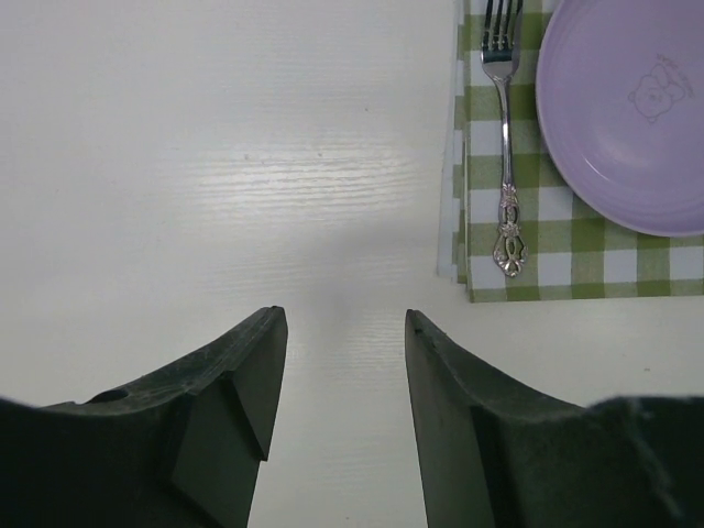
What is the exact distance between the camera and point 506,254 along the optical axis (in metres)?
0.313

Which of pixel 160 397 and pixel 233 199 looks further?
pixel 233 199

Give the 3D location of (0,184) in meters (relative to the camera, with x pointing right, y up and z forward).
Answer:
(-0.250, 0.059, 0.298)

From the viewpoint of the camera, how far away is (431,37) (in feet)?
0.974

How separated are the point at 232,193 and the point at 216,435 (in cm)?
24.7

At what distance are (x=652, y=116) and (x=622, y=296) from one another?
13.1 cm

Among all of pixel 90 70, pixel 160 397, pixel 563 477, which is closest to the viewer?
pixel 563 477

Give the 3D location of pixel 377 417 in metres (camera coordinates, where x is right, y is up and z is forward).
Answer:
(0.016, -0.113, 0.326)

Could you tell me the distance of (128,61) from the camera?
29.2 cm

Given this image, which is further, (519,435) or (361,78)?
(361,78)

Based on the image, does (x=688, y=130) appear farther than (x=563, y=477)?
Yes

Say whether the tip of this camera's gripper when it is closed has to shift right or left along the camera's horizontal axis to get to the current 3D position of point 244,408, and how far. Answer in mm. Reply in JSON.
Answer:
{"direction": "left", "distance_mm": 21}

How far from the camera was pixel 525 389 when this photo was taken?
0.079 meters

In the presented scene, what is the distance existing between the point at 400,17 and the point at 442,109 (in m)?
0.069

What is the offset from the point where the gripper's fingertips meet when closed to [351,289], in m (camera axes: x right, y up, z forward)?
(0.001, 0.000, 0.165)

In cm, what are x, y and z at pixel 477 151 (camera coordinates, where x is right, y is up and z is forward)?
(8.6, 8.3, 30.6)

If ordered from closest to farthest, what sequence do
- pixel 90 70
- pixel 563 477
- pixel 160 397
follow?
pixel 563 477, pixel 160 397, pixel 90 70

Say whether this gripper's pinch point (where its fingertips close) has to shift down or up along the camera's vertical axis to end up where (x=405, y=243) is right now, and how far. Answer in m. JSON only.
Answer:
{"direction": "up", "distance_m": 0.034}

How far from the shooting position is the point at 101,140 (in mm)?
297

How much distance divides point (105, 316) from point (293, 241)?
0.486 ft

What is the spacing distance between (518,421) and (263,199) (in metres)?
0.283

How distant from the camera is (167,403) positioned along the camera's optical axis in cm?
6.7

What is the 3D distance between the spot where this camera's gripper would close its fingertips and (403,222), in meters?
0.172

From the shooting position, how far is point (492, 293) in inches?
12.37

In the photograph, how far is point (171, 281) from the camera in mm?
310

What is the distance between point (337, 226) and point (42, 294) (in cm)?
21.9

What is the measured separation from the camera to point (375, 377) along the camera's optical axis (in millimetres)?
323
